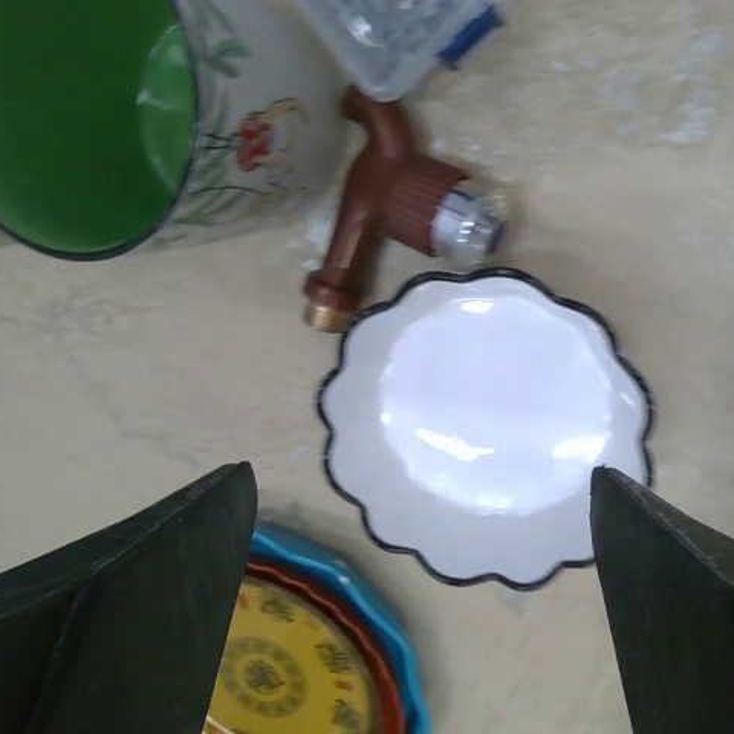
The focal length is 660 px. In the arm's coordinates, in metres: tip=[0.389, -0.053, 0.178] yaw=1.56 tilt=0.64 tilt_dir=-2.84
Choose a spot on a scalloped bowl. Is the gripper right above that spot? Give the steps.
Scalloped bowl: at (487, 428)
Spot straight below the gripper: (512, 349)
Offset right in the image ≈ -0.012 m
Offset up in the image ≈ -0.039 m
Image right, in the arm's axes = (cos(yaw), sin(yaw)) = (cos(1.56), sin(1.56)) = (0.011, 1.000)
Image up, in the arm's axes = (-sin(yaw), cos(yaw)) = (-1.000, 0.011)
Move = offset right * image right + offset up * image up = -0.012 * (0.011, 1.000) + (-0.039) * (-1.000, 0.011) = (0.039, -0.012) m
New position = tip + move = (0.389, -0.053) + (0.039, -0.012) = (0.428, -0.065) m
Length of the move = sqrt(0.039^2 + (-0.012)^2) = 0.041 m
Lined up (within 0.02 m)? 0.041 >= 0.02, so no
